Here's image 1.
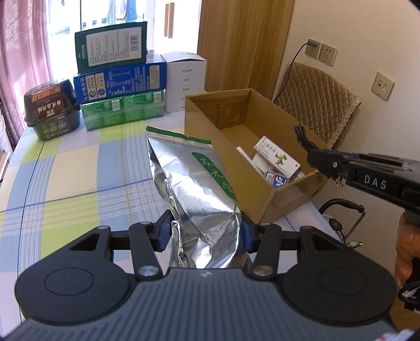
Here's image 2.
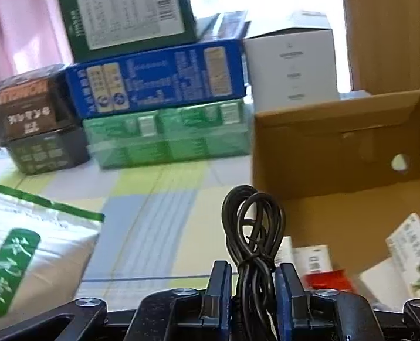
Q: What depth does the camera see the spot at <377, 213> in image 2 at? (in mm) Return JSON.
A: {"answer_mm": 504}
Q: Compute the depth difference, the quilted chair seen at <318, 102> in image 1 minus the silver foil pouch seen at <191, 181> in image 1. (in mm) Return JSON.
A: {"answer_mm": 589}
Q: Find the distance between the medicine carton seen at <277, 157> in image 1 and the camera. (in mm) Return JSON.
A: {"answer_mm": 422}
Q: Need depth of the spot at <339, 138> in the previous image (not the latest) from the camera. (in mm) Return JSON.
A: {"answer_mm": 699}
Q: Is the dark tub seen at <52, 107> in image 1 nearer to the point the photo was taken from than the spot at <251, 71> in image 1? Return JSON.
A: {"answer": true}
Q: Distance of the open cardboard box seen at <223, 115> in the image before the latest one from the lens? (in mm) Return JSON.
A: {"answer_mm": 563}
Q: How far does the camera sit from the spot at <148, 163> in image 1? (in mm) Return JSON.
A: {"answer_mm": 469}
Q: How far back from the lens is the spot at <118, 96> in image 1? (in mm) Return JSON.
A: {"answer_mm": 511}
